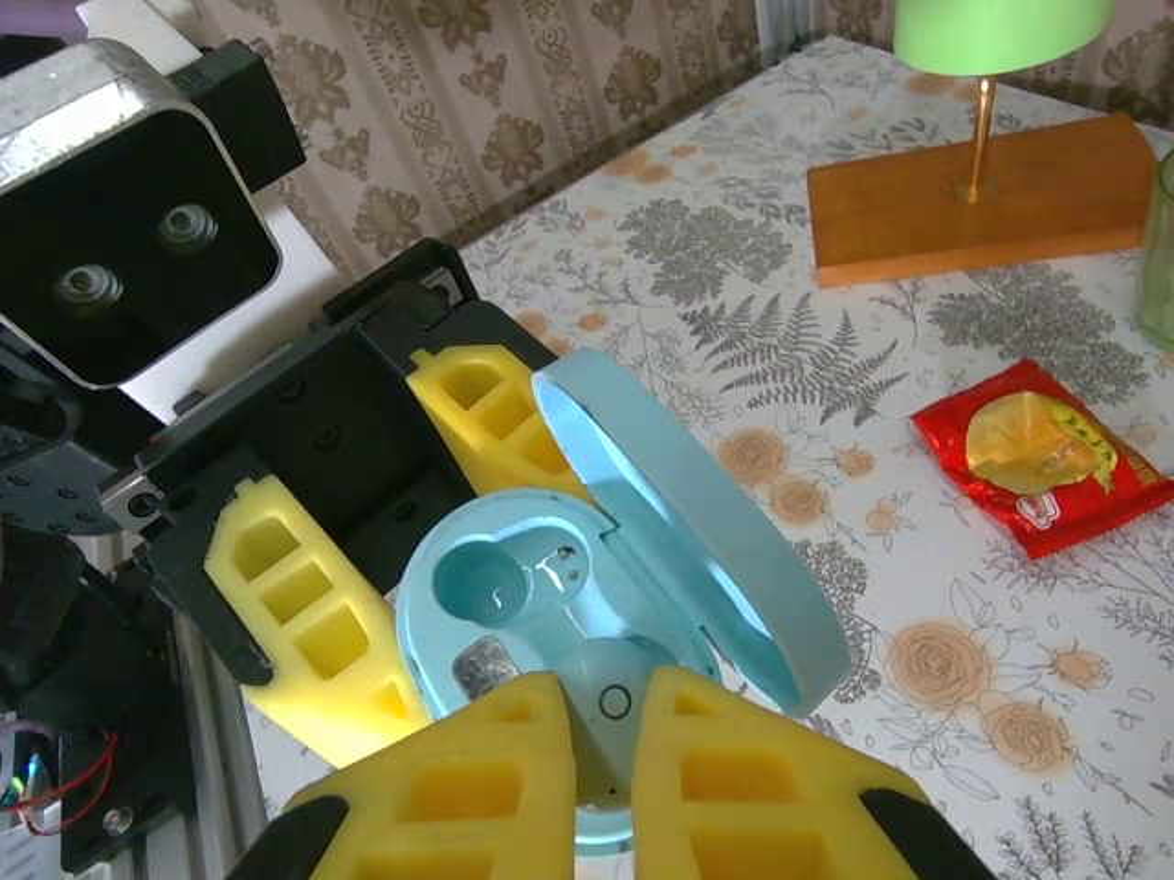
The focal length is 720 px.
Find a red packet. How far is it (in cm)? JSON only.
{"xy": [1013, 439], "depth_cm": 35.8}
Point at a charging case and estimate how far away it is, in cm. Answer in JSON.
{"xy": [670, 572], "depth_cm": 11.4}
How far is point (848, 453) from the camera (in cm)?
39.9
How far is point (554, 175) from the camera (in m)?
0.739
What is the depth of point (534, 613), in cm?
11.5
